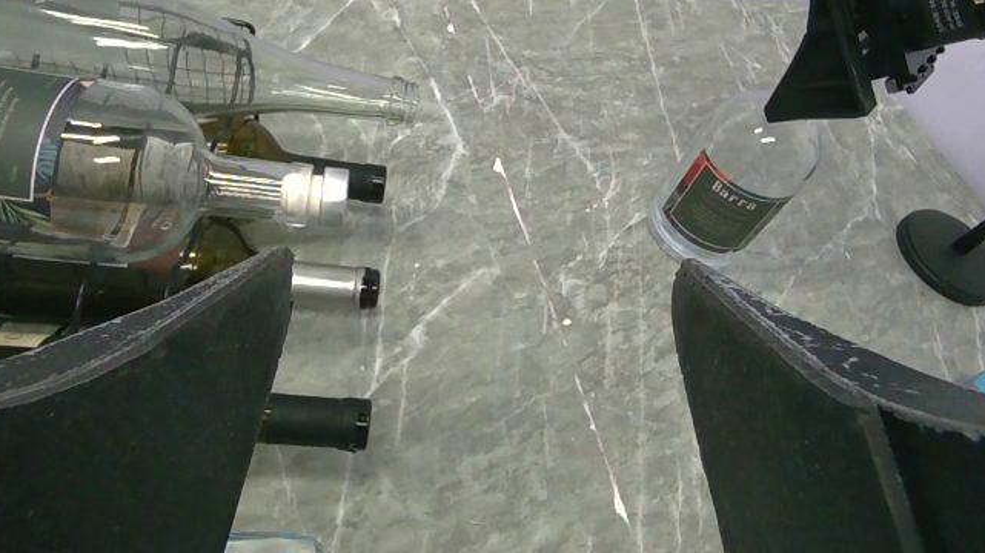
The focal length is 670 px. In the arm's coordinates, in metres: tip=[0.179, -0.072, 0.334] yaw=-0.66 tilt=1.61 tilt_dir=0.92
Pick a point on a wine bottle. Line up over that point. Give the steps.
Wine bottle: pixel (23, 162)
Spot straight below the gripper: below the image
Error right in the image ≈ -0.174 m
Error up in the image ≈ 0.110 m
Image right, in the arm's axes = (cos(yaw), sin(yaw)) = (cos(-0.66), sin(-0.66)) = (0.790, -0.613)
Image up, in the arm's axes = (-sin(yaw), cos(yaw)) = (0.613, 0.790)
Move = error right × image right + error up × image up = -0.174 × (0.790, -0.613) + 0.110 × (0.613, 0.790) = (-0.070, 0.194) m
Target = tip + move = (0.179, -0.072) + (-0.070, 0.194) = (0.109, 0.122) m
Length of the move = √((-0.070)² + 0.194²) = 0.206 m
Lined up before the move (within 0.02 m)? 0.206 ≥ 0.02, so no
